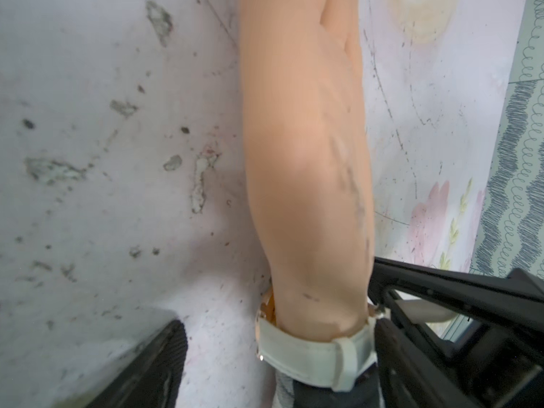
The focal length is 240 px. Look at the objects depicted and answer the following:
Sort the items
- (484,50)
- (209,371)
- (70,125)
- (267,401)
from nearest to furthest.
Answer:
(70,125)
(209,371)
(267,401)
(484,50)

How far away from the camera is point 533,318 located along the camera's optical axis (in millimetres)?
95

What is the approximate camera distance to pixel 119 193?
0.073m

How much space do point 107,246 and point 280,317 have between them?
64mm

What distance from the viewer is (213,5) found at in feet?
0.255

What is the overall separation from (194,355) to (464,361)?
0.128 meters

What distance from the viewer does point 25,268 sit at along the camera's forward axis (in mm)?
64

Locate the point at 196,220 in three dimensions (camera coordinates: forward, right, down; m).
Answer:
(0.090, -0.028, 0.006)

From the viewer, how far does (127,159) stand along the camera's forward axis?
0.073m

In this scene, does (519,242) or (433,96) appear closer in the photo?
(433,96)

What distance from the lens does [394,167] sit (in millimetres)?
179

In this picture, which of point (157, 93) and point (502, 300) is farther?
point (502, 300)

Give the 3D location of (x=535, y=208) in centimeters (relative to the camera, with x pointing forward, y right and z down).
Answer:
(42.0, 47.2, 0.7)

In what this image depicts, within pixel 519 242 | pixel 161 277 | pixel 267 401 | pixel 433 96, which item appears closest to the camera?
pixel 161 277

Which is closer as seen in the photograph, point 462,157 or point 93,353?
point 93,353

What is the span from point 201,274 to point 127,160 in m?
0.047

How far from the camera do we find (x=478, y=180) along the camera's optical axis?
35.4 centimetres

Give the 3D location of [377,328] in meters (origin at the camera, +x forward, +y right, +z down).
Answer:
(0.092, 0.040, 0.044)

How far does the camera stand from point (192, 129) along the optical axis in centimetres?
8.2

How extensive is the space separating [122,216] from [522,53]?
24.92 inches

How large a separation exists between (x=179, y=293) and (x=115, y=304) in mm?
20

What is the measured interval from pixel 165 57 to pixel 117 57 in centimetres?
1.3

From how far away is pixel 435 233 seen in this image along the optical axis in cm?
27.4
